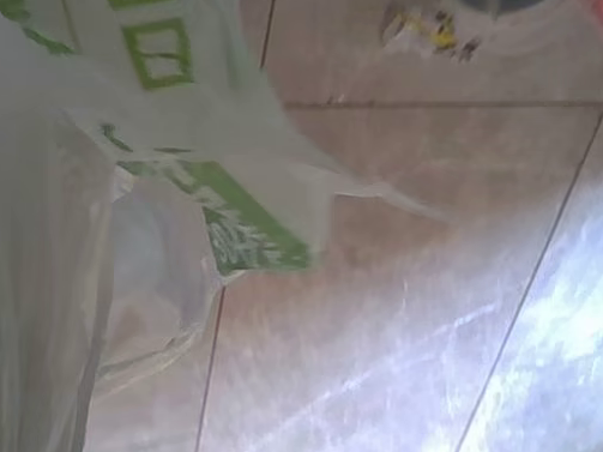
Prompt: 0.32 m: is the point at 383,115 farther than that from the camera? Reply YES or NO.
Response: YES.

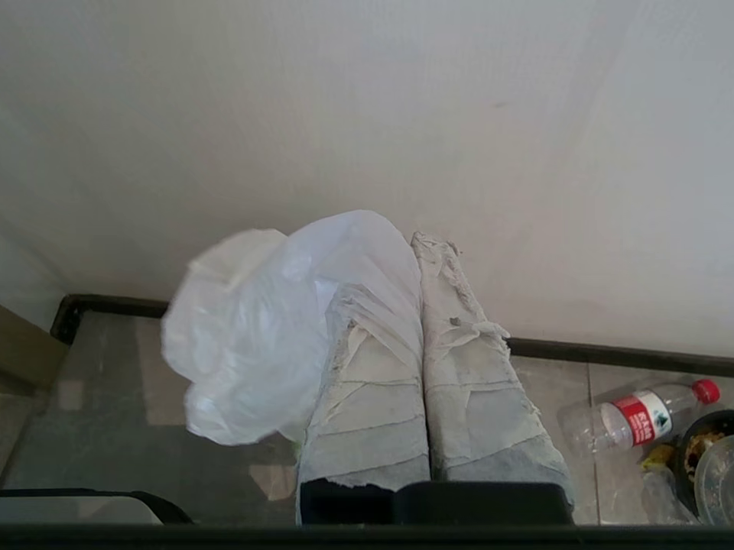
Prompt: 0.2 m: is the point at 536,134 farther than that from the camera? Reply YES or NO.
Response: YES.

